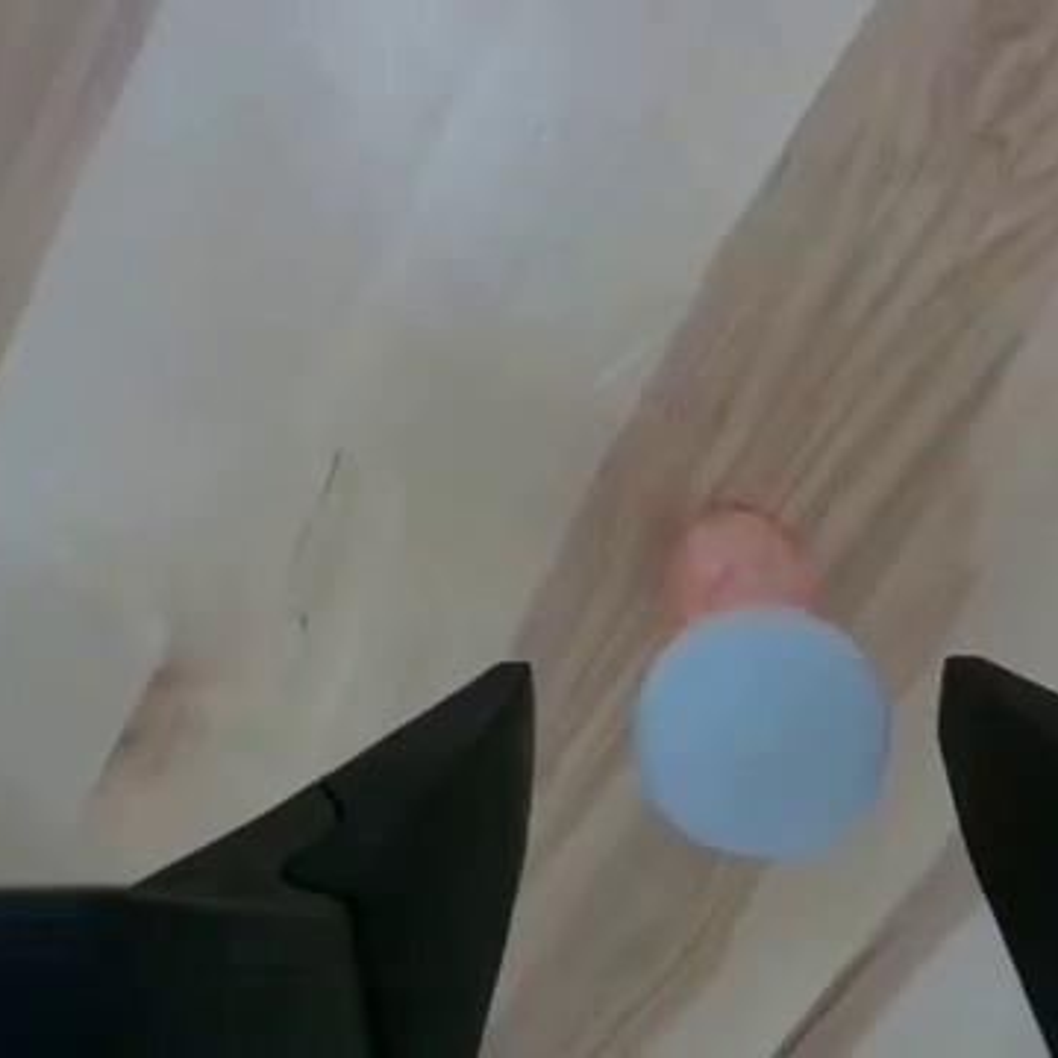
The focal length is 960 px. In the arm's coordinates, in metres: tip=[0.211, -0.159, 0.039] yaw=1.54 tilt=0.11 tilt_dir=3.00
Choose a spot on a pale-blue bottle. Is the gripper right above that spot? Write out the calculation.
Pale-blue bottle: pixel (762, 730)
Where the gripper would land: (738, 705)
Error right in the image: about 0.001 m
Error up in the image: about 0.002 m
Image right, in the arm's axes = (cos(yaw), sin(yaw)) = (cos(1.54), sin(1.54)) = (0.031, 1.000)
Image up, in the arm's axes = (-sin(yaw), cos(yaw)) = (-1.000, 0.031)
Move = error right * image right + error up * image up = 0.001 * (0.031, 1.000) + 0.002 * (-1.000, 0.031) = (-0.002, 0.001) m
Goal = tip + move = (0.211, -0.159) + (-0.002, 0.001) = (0.209, -0.158) m
Length of the move = sqrt((-0.002)^2 + 0.001^2) = 0.002 m
Lined up (within 0.02 m)? 0.002 < 0.02, so yes
